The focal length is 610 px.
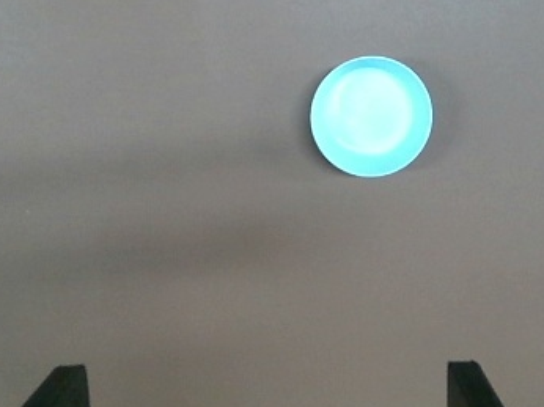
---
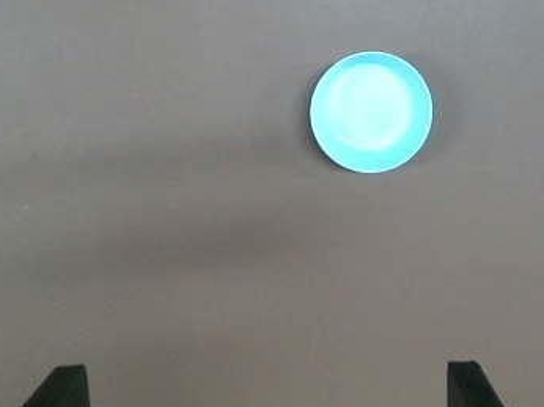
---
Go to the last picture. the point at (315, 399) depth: 0.723 metres
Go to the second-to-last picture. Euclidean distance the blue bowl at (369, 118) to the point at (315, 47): 0.093 metres
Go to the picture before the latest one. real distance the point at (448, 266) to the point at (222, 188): 0.261 metres
